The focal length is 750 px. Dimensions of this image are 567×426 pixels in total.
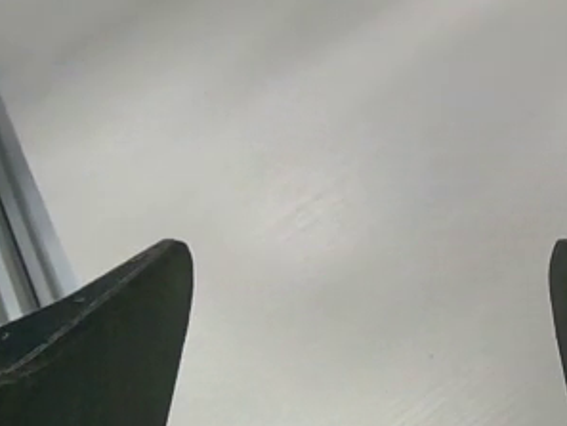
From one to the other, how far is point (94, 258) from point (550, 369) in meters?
0.310

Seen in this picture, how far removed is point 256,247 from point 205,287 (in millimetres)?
42

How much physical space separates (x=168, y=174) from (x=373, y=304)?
17.9 centimetres

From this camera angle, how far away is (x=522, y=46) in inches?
18.86

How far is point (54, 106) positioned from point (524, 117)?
1.175 ft

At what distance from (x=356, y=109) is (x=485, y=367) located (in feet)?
0.631

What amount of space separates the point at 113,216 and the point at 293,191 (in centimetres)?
13.2

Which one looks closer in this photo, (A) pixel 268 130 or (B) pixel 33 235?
(A) pixel 268 130

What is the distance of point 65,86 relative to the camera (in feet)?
1.983

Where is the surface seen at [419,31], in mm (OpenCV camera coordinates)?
(95, -127, 511)

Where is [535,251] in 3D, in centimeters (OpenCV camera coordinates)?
(14.9, 2.3, 43.0)

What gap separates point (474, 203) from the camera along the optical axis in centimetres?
45.4

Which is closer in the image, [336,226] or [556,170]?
[556,170]

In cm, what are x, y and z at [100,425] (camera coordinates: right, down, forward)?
(-2.4, 2.8, 10.7)

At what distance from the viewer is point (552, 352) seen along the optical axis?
16.03 inches

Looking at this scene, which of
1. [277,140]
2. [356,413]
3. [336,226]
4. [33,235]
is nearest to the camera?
[356,413]

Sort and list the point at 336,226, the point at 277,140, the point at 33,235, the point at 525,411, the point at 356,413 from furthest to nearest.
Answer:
the point at 33,235 → the point at 277,140 → the point at 336,226 → the point at 356,413 → the point at 525,411

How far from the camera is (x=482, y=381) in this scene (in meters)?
0.416

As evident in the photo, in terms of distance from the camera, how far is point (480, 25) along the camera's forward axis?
0.496 meters

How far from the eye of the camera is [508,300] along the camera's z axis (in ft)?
1.395

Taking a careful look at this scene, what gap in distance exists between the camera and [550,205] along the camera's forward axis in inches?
17.17

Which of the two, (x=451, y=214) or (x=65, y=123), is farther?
(x=65, y=123)

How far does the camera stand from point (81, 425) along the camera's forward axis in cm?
10.1
